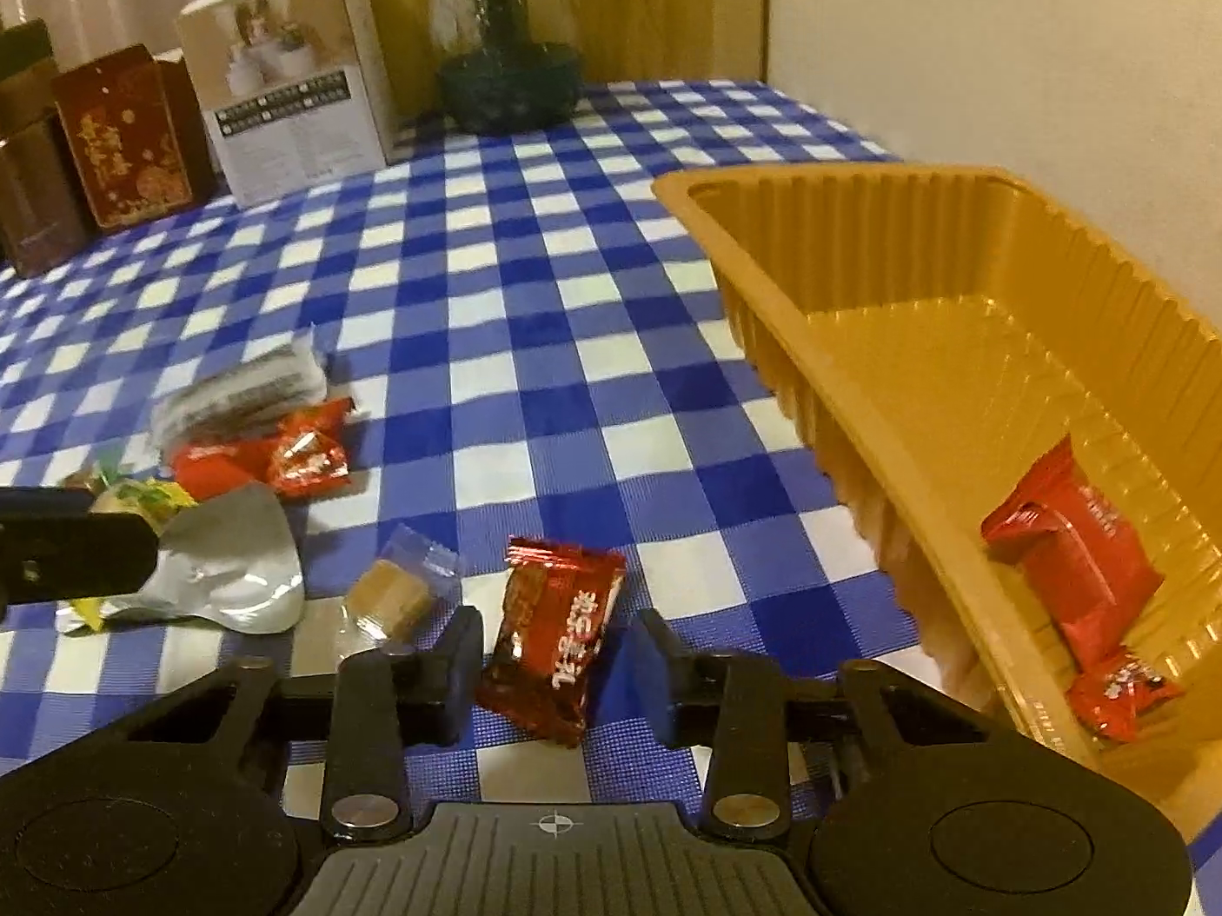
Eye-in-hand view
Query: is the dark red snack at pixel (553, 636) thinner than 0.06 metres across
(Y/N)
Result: Y
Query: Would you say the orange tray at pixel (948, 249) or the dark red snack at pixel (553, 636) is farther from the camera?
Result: I'd go with the orange tray.
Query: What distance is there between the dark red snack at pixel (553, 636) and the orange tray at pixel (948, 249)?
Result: roughly 27 centimetres
